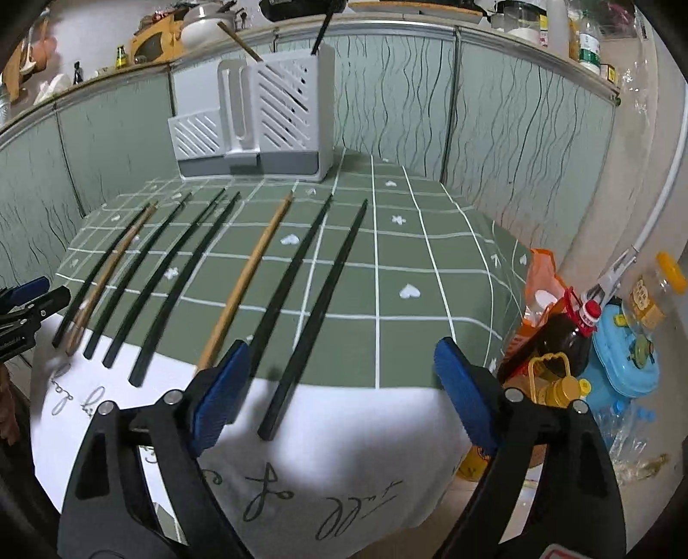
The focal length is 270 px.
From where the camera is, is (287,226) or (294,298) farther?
(287,226)

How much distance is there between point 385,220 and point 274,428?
21.0cm

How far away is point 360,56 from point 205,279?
1.957 feet

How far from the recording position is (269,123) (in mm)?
278

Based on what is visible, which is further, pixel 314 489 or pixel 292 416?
pixel 292 416

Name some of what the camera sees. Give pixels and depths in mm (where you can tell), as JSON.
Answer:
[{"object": "oil bottle", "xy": [559, 339], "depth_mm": 364}, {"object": "wooden chopstick", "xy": [244, 283], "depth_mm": 184}, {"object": "orange bag", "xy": [542, 275], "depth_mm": 512}, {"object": "blue plastic box", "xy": [623, 352]}]

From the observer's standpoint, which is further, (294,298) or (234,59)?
(234,59)

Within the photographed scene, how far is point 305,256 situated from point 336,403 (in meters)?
0.120

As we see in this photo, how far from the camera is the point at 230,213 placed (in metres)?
0.263

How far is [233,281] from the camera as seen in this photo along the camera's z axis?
188mm

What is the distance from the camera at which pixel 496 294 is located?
191mm

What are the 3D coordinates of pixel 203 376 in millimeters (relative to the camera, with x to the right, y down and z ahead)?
(-50, 37, 82)

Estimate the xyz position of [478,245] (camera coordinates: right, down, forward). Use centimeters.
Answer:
(12.7, -2.7, 22.1)

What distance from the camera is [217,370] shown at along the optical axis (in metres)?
0.088

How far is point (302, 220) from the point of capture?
0.250 m

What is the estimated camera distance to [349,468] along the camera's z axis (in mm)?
100

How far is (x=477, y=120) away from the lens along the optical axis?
18.06 inches
